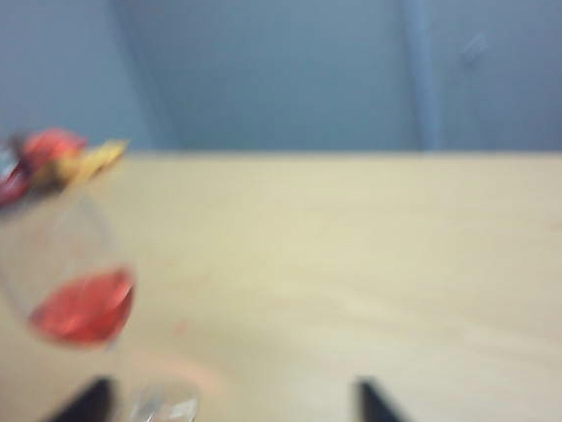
[request] Is pixel <150, 68> more distant from the camera than 1 m? Reply YES or NO.
[reply] YES
[request] So how far away from us is pixel <90, 126> in this picture?
[reply] 2.31 m
[request] How far off is pixel <489, 211> from whoever took this picture?
[reply] 0.53 m
[request] I'm trying to figure out if pixel <255, 126> or pixel <406, 53> is closer to the camera. Which?
[reply] pixel <406, 53>
